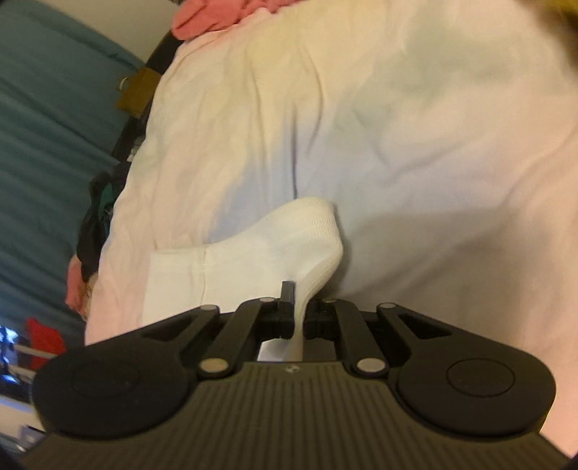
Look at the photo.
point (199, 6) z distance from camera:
43.0 cm
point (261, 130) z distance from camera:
23.3 cm
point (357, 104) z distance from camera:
18.1 cm
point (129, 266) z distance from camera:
31.4 cm
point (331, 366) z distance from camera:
6.0 cm
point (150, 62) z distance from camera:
105.9 cm
